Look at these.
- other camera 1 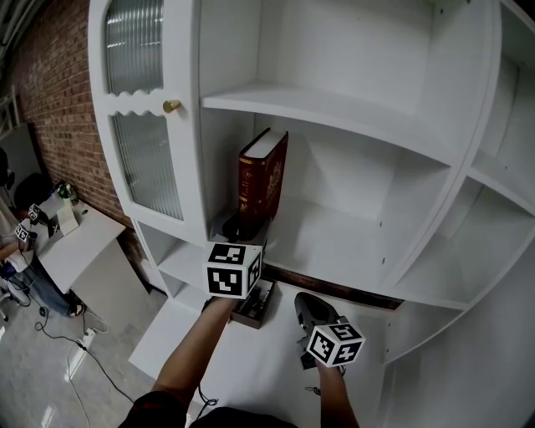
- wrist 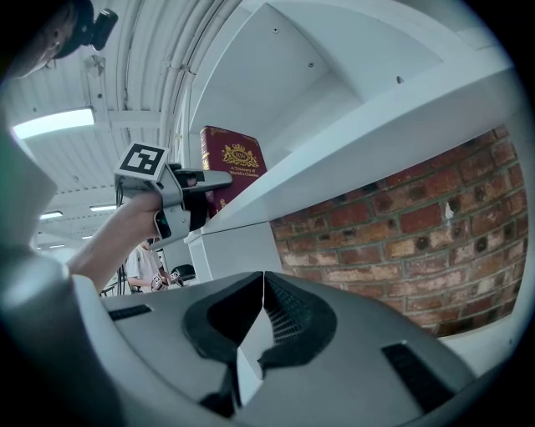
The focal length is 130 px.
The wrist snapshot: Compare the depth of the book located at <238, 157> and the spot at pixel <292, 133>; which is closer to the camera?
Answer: the book located at <238, 157>
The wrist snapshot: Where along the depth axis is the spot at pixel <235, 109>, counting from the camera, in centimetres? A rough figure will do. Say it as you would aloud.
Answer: thirty centimetres
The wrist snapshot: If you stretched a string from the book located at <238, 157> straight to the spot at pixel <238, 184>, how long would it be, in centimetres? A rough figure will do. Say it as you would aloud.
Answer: seven centimetres
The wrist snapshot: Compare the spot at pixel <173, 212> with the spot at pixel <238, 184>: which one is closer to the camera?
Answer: the spot at pixel <173, 212>
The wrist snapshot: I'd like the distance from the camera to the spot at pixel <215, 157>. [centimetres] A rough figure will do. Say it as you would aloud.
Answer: twenty-four centimetres
